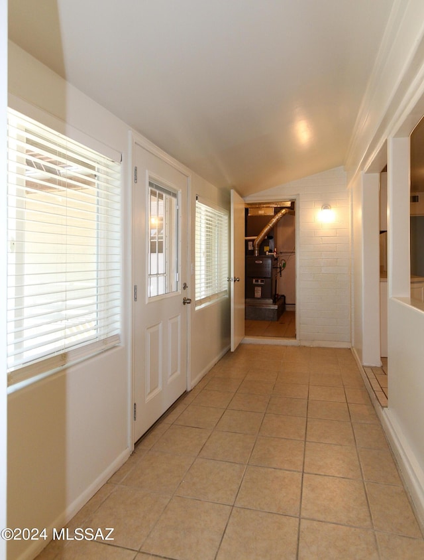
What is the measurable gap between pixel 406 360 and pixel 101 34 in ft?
7.37

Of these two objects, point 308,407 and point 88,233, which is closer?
point 88,233

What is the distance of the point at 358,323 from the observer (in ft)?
14.2

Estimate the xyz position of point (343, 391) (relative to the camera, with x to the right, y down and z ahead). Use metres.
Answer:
(1.22, 1.03, 3.39)

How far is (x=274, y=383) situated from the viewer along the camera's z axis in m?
3.63

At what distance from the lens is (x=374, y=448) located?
2.34 metres

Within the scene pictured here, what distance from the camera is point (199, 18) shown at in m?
1.55

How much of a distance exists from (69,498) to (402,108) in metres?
2.65

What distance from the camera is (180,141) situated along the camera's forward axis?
8.96 ft

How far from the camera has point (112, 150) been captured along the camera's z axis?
6.82 ft

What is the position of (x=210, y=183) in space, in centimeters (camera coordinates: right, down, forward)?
(-2, -107, 405)

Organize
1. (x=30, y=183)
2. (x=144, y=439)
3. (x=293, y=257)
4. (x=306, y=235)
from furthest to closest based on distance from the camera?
(x=293, y=257)
(x=306, y=235)
(x=144, y=439)
(x=30, y=183)

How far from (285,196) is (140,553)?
15.1 ft

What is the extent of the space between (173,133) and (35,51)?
1.21 metres

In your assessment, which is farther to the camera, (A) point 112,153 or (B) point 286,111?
(B) point 286,111

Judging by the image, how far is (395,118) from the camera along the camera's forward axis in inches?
87.8

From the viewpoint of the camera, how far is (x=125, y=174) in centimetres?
223

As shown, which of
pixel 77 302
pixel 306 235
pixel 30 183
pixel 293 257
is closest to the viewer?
pixel 30 183

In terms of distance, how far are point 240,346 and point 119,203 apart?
11.6 ft

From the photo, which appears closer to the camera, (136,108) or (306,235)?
(136,108)

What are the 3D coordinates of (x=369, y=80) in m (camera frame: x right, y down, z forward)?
(1.11, -1.41, 2.57)

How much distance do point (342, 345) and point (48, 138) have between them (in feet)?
14.9

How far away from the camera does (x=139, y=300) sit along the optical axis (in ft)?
7.91
